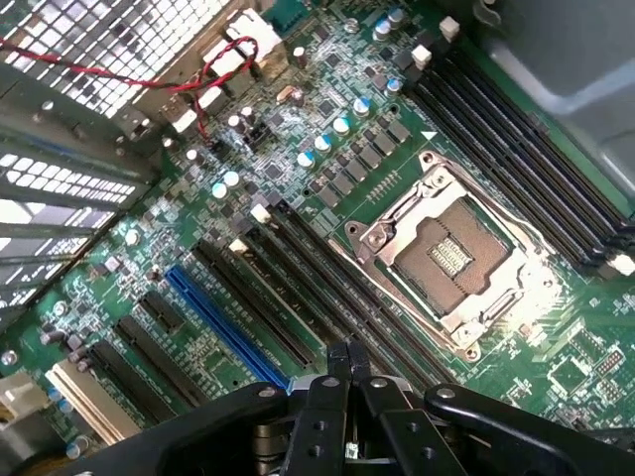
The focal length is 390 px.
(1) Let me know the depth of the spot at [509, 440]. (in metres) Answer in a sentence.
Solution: In camera coordinates, the spot at [509, 440] has a depth of 0.086 metres.
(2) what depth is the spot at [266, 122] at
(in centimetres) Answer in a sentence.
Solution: The spot at [266, 122] is at a depth of 21.6 centimetres.
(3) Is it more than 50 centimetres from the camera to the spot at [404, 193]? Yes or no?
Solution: no
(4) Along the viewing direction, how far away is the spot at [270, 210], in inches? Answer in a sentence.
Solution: The spot at [270, 210] lies at roughly 8.3 inches from the camera.
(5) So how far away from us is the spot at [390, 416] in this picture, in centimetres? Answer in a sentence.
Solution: In camera coordinates, the spot at [390, 416] has a depth of 9.0 centimetres.
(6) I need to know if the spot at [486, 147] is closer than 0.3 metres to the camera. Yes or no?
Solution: yes
